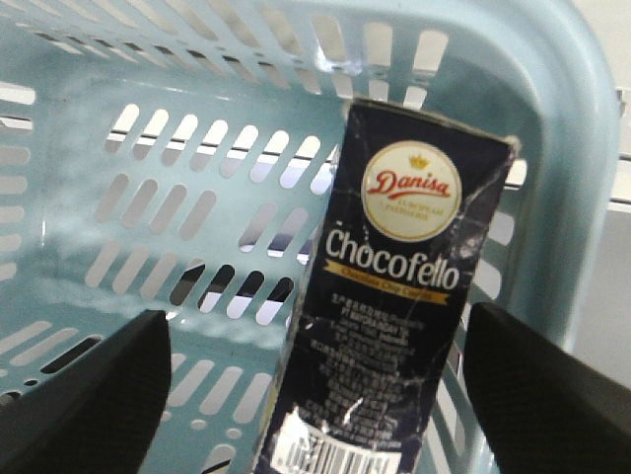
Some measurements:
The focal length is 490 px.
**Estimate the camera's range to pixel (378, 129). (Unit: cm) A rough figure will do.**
approx. 11 cm

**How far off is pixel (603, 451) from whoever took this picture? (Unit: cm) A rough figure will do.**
approx. 7 cm

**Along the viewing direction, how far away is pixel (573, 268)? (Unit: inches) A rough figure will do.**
approx. 5 in

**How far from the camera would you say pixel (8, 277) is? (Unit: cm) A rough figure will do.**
approx. 29 cm

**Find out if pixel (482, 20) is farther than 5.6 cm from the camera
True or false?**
true

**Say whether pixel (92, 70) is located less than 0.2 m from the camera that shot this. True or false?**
false

